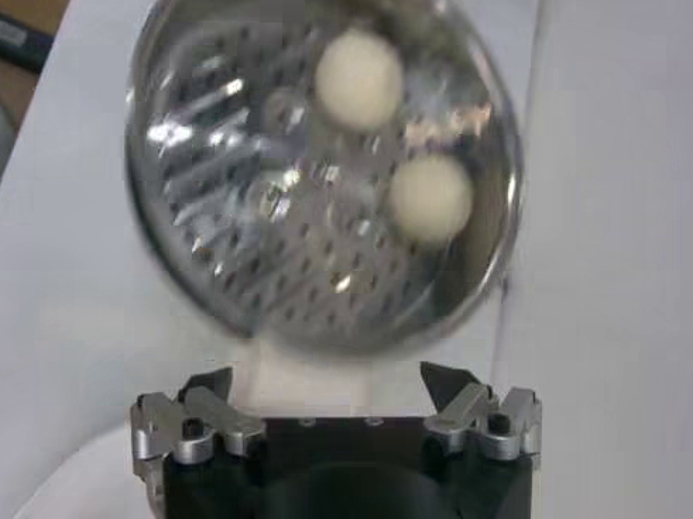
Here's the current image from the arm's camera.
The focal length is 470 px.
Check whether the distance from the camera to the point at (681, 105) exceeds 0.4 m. Yes
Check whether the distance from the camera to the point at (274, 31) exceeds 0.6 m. No
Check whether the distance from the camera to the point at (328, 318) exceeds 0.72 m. No
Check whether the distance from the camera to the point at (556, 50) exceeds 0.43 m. Yes
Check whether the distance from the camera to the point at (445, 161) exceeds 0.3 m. Yes
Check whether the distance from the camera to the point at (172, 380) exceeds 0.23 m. Yes
